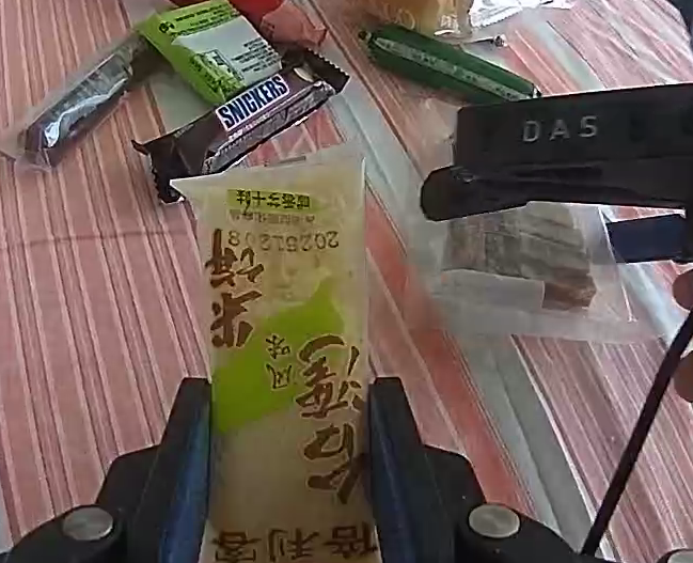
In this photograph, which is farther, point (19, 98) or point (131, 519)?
point (19, 98)

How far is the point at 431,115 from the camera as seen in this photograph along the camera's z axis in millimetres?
324

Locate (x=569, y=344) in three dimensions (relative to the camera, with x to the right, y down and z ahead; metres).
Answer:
(0.094, 0.027, 0.265)

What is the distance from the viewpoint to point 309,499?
110mm

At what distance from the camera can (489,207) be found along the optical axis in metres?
0.22

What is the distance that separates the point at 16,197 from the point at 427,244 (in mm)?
164

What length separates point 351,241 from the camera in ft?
0.40

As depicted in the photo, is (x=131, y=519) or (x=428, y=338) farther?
(x=428, y=338)

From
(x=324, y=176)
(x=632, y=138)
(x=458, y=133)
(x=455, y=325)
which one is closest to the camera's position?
(x=324, y=176)

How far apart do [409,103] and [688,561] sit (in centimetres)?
28.1

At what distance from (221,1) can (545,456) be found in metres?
0.25

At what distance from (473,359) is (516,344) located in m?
0.02

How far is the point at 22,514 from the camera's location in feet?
0.53

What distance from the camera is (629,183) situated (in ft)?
0.54

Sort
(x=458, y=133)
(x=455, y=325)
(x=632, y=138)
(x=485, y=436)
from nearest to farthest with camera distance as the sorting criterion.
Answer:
(x=632, y=138)
(x=458, y=133)
(x=485, y=436)
(x=455, y=325)

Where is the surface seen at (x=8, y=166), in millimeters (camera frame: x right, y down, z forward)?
(-129, -43, 225)

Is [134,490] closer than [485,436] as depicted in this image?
Yes

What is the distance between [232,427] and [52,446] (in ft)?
0.31

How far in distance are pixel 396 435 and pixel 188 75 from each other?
21.1 centimetres

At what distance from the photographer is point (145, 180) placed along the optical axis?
24.3 cm

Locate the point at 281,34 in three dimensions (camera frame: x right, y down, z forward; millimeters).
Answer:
(-30, -118, 298)

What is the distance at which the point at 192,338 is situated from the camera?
0.697 feet

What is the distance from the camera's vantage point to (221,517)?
0.11 m
